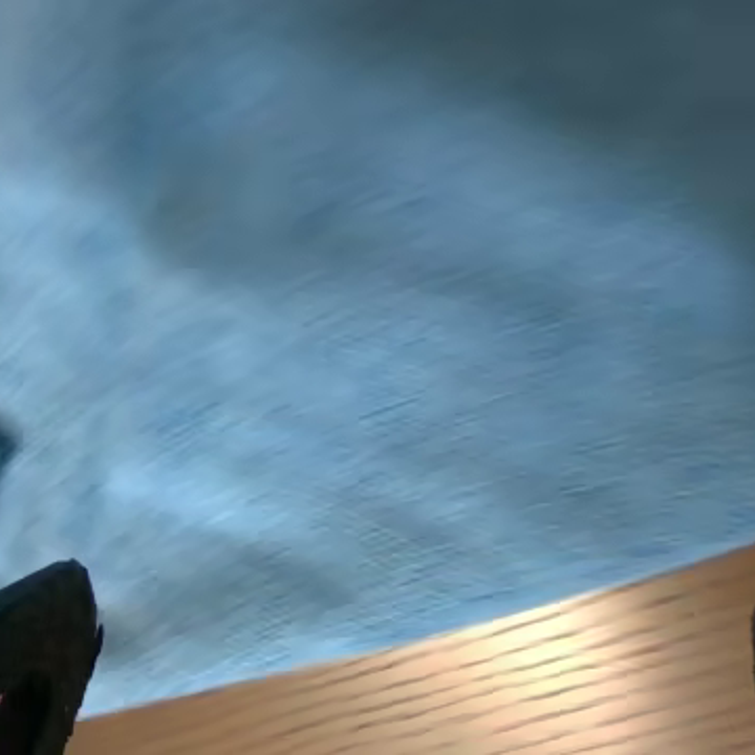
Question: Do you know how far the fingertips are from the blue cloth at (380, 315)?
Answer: Approx. 2.7 inches.

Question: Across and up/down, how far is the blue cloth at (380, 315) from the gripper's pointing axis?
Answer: 0.3 inches to the left; 0.9 inches up.

